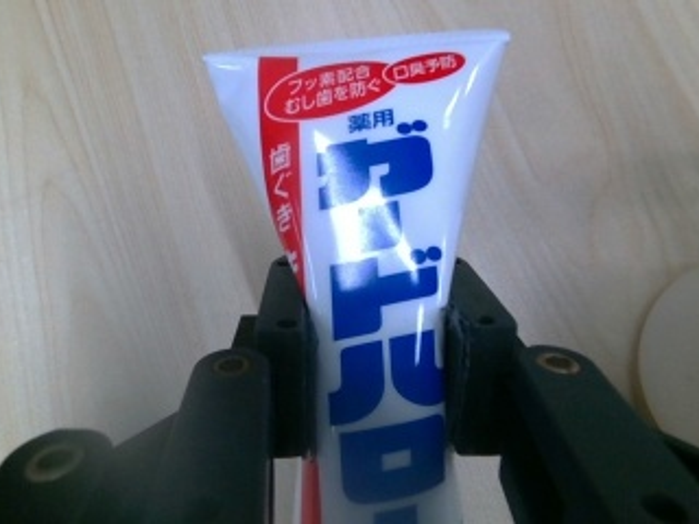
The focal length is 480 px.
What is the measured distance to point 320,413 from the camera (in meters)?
0.084

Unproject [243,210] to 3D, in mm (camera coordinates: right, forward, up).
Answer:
(-37, 164, 18)

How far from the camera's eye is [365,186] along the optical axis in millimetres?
80

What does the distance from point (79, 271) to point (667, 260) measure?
19.8cm

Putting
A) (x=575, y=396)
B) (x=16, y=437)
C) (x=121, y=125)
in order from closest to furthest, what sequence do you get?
(x=575, y=396) < (x=16, y=437) < (x=121, y=125)

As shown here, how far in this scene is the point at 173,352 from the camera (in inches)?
6.10

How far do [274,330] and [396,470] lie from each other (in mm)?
35

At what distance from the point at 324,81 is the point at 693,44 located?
0.166 m

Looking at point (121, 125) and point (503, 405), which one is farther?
point (121, 125)

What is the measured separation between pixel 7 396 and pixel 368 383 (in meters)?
0.137

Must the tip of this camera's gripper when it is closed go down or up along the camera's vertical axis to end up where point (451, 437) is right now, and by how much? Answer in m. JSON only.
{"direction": "down", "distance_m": 0.025}

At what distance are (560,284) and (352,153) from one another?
0.357 feet

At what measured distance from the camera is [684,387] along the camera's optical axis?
13.1 cm

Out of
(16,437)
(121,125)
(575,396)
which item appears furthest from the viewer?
(121,125)

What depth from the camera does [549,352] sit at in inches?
2.96

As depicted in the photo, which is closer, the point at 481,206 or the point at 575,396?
the point at 575,396

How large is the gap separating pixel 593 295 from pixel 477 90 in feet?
0.346

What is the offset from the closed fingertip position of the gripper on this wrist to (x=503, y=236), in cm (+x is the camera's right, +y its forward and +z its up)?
(4.9, 5.0, 1.5)

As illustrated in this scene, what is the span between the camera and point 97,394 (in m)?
0.152

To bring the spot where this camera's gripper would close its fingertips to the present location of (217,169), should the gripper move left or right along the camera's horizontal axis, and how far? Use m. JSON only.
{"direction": "left", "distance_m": 0.050}

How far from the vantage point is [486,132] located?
169 mm

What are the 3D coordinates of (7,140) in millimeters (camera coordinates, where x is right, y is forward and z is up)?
(-127, 168, 45)

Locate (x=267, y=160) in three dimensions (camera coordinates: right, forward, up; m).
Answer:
(-0.014, 0.081, 0.017)

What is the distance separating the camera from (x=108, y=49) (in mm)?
178

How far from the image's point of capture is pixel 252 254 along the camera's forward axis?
0.529 feet

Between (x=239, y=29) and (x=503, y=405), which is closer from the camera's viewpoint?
(x=503, y=405)

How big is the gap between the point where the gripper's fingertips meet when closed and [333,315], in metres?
0.031
